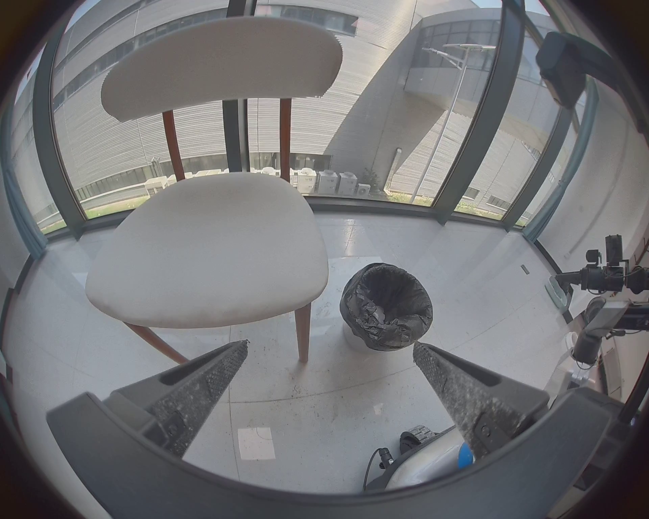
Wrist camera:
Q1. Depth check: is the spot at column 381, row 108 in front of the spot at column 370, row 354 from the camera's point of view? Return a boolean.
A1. False

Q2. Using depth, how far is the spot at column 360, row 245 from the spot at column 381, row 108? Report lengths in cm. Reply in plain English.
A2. As the crow flies, the spot at column 360, row 245 to the spot at column 381, row 108 is 78.6 cm.

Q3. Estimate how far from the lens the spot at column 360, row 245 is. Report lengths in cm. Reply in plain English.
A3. The spot at column 360, row 245 lies at roughly 92.8 cm from the camera.

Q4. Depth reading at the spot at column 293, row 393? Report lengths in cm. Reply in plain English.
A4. The z-distance from the camera to the spot at column 293, row 393 is 44.4 cm.

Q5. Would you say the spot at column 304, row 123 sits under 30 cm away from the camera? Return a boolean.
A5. False

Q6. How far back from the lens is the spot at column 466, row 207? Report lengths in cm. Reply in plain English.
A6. From where the picture was taken, the spot at column 466, row 207 is about 140.8 cm away.

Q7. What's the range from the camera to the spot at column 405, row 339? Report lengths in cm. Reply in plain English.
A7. From the lens, the spot at column 405, row 339 is about 35.7 cm away.

